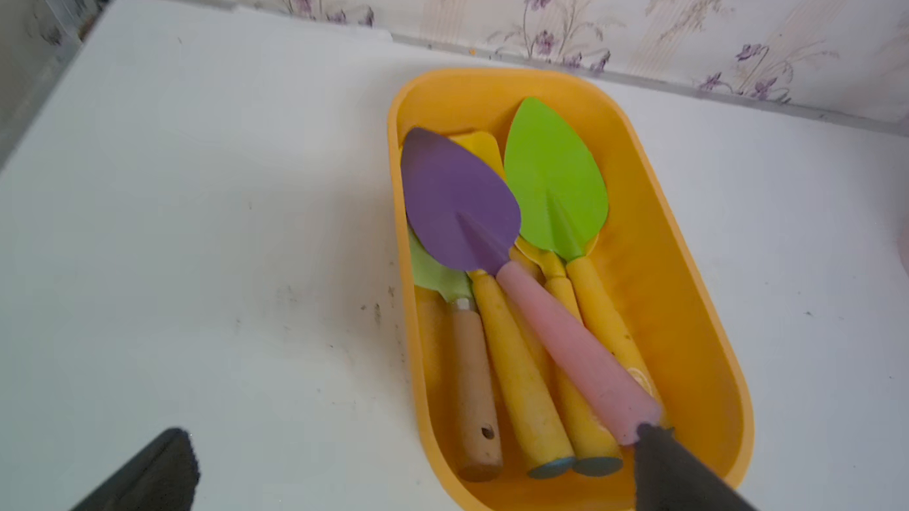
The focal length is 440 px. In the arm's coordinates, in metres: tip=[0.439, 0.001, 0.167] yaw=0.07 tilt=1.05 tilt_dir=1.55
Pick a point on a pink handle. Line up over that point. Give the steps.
Pink handle: at (623, 406)
Where the gripper would land: (377, 483)
Offset right in the image ≈ 0.108 m
Offset up in the image ≈ 0.027 m
Image right, in the arm's axes = (cos(yaw), sin(yaw)) = (cos(0.07), sin(0.07)) = (0.998, 0.070)
Image up, in the arm's axes = (-sin(yaw), cos(yaw)) = (-0.070, 0.998)
Move = offset right × image right + offset up × image up = 0.108 × (0.998, 0.070) + 0.027 × (-0.070, 0.998) = (0.106, 0.035) m
Target = tip + move = (0.439, 0.001) + (0.106, 0.035) = (0.545, 0.036) m
Length of the move = √(0.106² + 0.035²) = 0.112 m
Already lined up (within 0.02 m)? 0.112 ≥ 0.02, so no
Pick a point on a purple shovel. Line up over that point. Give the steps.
Purple shovel: at (462, 205)
Where the gripper would land: (377, 483)
Offset right in the image ≈ 0.046 m
Offset up in the image ≈ 0.148 m
Image right, in the arm's axes = (cos(yaw), sin(yaw)) = (cos(0.07), sin(0.07)) = (0.998, 0.070)
Image up, in the arm's axes = (-sin(yaw), cos(yaw)) = (-0.070, 0.998)
Move = offset right × image right + offset up × image up = 0.046 × (0.998, 0.070) + 0.148 × (-0.070, 0.998) = (0.036, 0.151) m
Target = tip + move = (0.439, 0.001) + (0.036, 0.151) = (0.475, 0.152) m
Length of the move = √(0.036² + 0.151²) = 0.155 m
Already lined up (within 0.02 m)? 0.155 ≥ 0.02, so no
